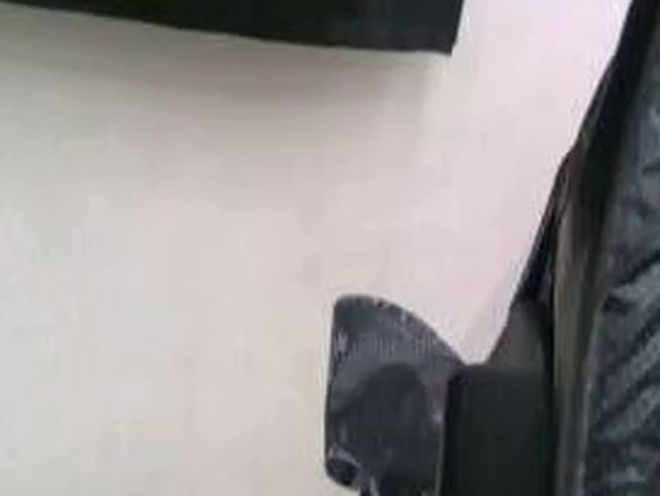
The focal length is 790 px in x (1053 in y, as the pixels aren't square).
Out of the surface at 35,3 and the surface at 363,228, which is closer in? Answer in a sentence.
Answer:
In the comparison between the surface at 35,3 and the surface at 363,228, the closer to the camera is the surface at 35,3.
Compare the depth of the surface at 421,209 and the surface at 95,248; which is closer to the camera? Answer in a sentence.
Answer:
The nearer to the camera, of the surface at 421,209 and the surface at 95,248, is the surface at 95,248.
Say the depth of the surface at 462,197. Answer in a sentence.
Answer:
The surface at 462,197 lies at roughly 509mm from the camera.
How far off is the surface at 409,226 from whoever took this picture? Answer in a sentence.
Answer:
The surface at 409,226 lies at roughly 493mm from the camera.
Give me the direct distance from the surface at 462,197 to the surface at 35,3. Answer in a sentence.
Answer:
The distance of the surface at 462,197 from the surface at 35,3 is about 266mm.
